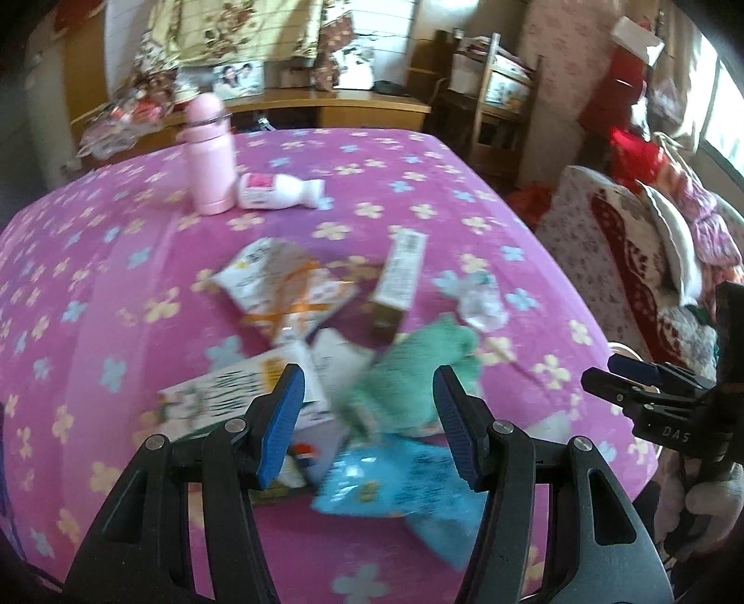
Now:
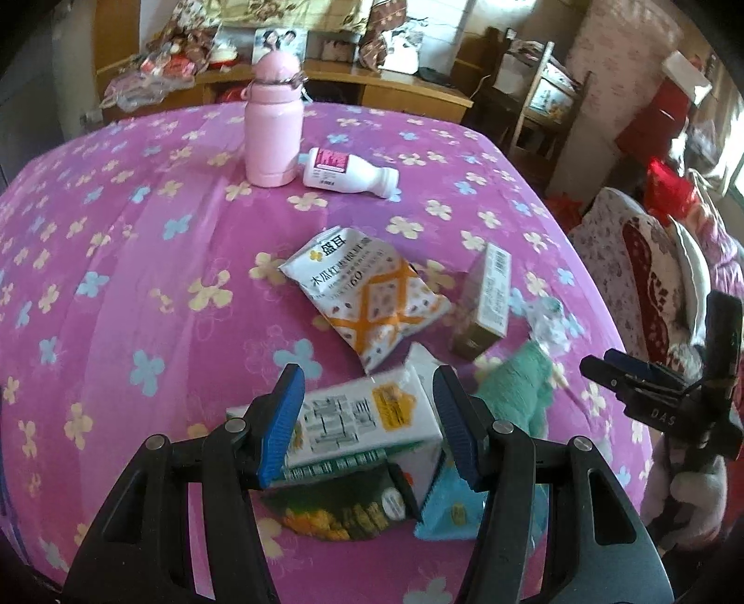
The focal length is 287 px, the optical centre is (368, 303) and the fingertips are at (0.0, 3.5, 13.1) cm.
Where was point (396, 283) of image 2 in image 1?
[303, 276]
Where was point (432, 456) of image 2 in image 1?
[335, 431]
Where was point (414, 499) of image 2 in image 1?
[308, 468]
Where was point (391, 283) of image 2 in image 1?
[299, 277]
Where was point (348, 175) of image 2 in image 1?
[276, 193]
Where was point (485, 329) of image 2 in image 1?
[384, 306]
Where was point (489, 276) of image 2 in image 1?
[397, 258]
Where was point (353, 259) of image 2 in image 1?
[273, 263]
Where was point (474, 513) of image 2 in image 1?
[388, 492]
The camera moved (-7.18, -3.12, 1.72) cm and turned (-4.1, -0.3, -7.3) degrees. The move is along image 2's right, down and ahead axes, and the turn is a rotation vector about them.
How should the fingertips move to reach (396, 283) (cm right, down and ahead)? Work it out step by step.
In image 1: (303, 276)
Lens distortion: small
Without the rotation = (303, 276) rotated by (4.1, 0.3, 7.3) degrees = (309, 247)
Disparity in x = 309 − 396 = -87 px
Pixels from centre = 309 − 368 = -59 px
Depth = (focal length × move right − pixels from centre × move ahead) ÷ disparity = (287 × (-7.18) − (-59) × 1.72) ÷ (-87) = (-2060.66 − (-101.48)) ÷ (-87) = -1959.18 ÷ (-87) = 22.5 cm
Right of the camera = (x − centre x) × depth ÷ focal length = (396 − 368) × 22.5 ÷ 287 = 2.2 cm
Down from the camera = (y − centre y) × depth ÷ focal length = (283 − 303) × 22.5 ÷ 287 = -1.6 cm
From the fingertips = (right, down, depth) − fingertips = (2.2, -1.6, 22.5) − (0.0, 3.5, 13.1) = (2.2, -5.1, 9.4) cm
Would closing now pinch that exact spot? no
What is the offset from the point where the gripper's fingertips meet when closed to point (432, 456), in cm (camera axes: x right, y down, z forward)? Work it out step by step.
In image 1: (335, 431)
Lens distortion: too large to triangulate
Depth ≈ 16.7 cm
Right of the camera ≈ 4.2 cm
Down from the camera ≈ 10.1 cm
From the fingertips = (right, down, depth) − fingertips = (4.2, 10.1, 16.7) − (0.0, 3.5, 13.1) = (4.2, 6.6, 3.6) cm
Would closing now pinch that exact spot? no
